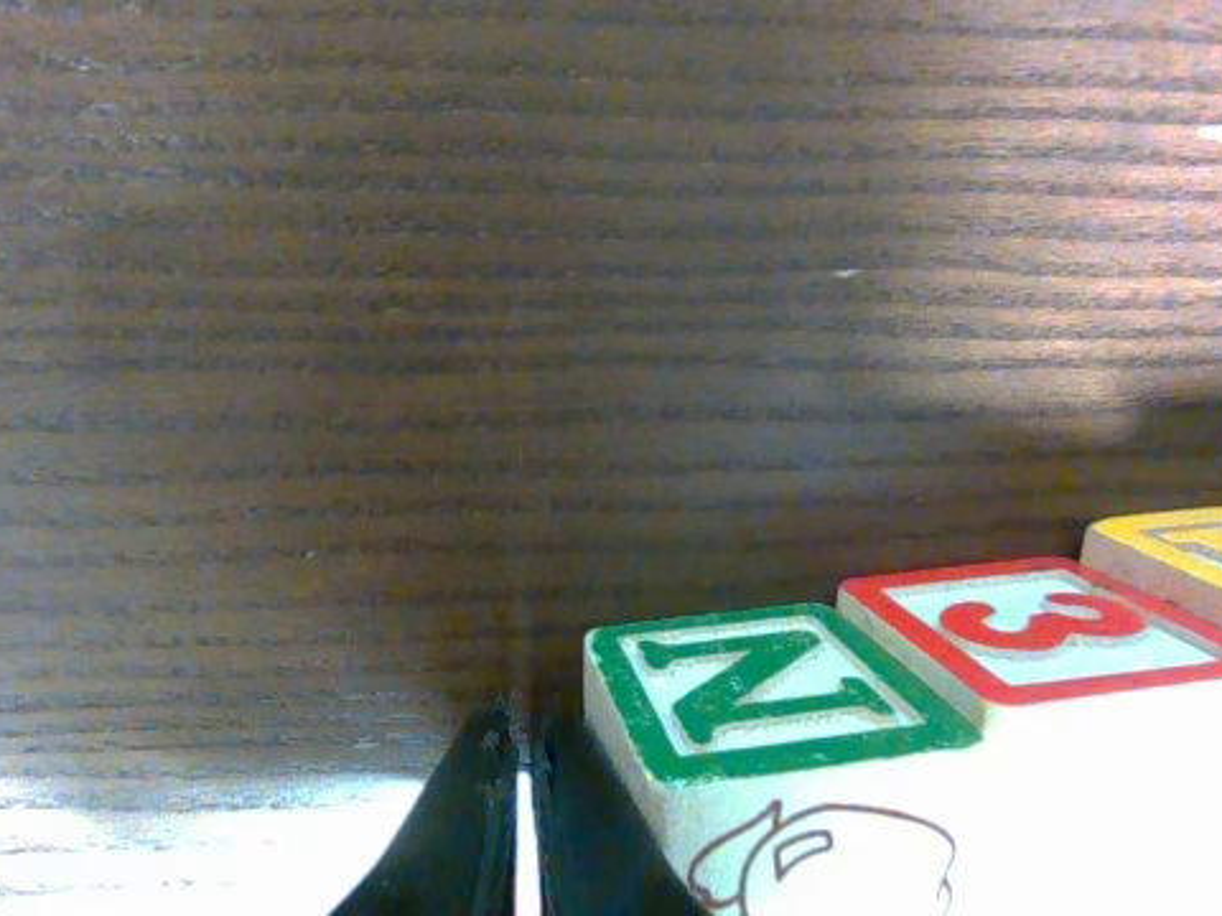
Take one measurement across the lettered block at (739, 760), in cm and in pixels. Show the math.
Real span ≈ 3.0 cm
Endpoints: (609, 760), (955, 760)
Span in pixels = 955 − 609 = 346 px
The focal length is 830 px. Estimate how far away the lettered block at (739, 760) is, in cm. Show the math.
Depth = focal length × real span / span in pixels = 830 × 3.0 / 346 = 7.2 cm
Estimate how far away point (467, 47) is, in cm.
7.7
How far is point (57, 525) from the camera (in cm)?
8.4
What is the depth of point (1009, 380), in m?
0.09
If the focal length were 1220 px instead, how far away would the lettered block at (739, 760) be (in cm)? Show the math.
Depth = focal length × real span / span in pixels = 1220 × 3.0 / 346 = 10.6 cm
